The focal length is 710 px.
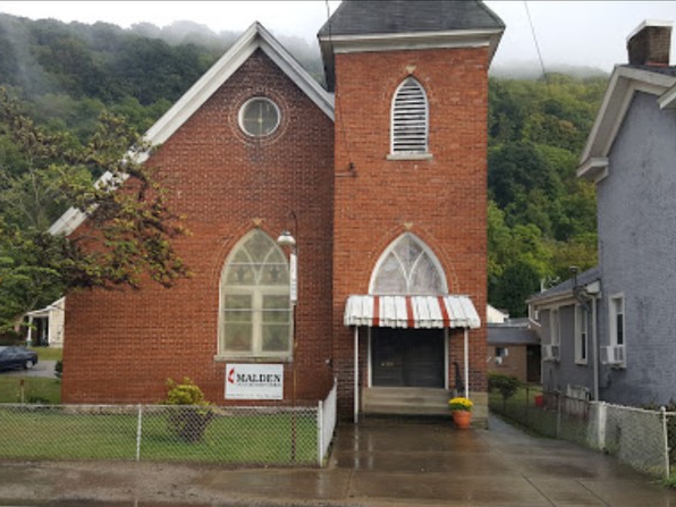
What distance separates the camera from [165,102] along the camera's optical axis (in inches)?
1666

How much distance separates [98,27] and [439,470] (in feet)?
172

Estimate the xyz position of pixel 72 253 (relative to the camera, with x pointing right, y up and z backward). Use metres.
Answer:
(-5.54, 0.00, -14.81)

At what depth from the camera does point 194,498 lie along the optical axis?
30.1ft

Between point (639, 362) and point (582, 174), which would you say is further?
point (582, 174)

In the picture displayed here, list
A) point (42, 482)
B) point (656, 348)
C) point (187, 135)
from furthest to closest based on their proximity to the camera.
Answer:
1. point (187, 135)
2. point (656, 348)
3. point (42, 482)

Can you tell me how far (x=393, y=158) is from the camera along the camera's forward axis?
16.5 meters

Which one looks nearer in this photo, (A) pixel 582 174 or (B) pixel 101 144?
(B) pixel 101 144

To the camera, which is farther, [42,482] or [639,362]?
[639,362]

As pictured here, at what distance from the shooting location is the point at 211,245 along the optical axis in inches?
700

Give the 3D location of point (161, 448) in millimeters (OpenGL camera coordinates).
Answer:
(-3010, -3329, -12156)

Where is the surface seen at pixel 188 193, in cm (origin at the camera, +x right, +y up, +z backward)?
(-376, 151, -1794)

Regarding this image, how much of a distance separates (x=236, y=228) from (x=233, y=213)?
15.1 inches

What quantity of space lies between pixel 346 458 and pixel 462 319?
4699 mm

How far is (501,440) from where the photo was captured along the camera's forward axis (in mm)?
14144

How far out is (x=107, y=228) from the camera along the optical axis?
15.4 m

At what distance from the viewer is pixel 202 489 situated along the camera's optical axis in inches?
379

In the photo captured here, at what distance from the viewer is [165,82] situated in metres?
50.1

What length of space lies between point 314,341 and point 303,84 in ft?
21.0

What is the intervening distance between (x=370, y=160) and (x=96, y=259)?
646 centimetres

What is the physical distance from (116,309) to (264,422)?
500cm

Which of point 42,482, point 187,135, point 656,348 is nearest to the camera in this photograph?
point 42,482

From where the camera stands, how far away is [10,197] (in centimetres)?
1516
